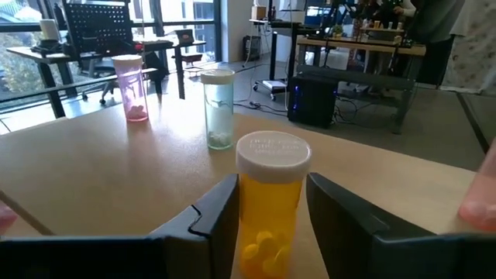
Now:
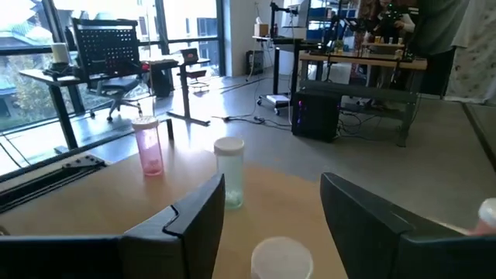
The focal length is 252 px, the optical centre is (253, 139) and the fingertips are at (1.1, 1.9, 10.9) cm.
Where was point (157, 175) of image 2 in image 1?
[141, 121]
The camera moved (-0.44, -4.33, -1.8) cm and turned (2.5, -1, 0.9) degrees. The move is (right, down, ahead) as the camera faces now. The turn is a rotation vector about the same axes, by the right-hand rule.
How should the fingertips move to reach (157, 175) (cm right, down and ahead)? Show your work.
Same point in image 1: (141, 121)
Lens distortion: small
With the camera's turn undone = (141, 121) rotated by (-2.5, 1, -0.9) degrees = (146, 134)
Parallax in y = 134 - 175 = -41 px
Pixels from centre = 134 - 139 = -5 px
Depth = (focal length * move down - pixels from centre * move ahead) / parallax = (252 * (-4.33) - (-5) * (-1.8)) / (-41) = (-1091.16 - 9) / (-41) = -1100.16 / (-41) = 26.8 cm
Right of the camera = (x - centre x) * depth / focal length = (157 - 253) * 26.8 / 252 = -10.2 cm
Down from the camera = (y - centre y) * depth / focal length = (175 - 139) * 26.8 / 252 = 3.8 cm
From the fingertips = (right, down, depth) - fingertips = (-10.2, 3.8, 26.8) - (1.1, 1.9, 10.9) = (-11.3, 1.9, 15.9) cm
Between the fingers? no
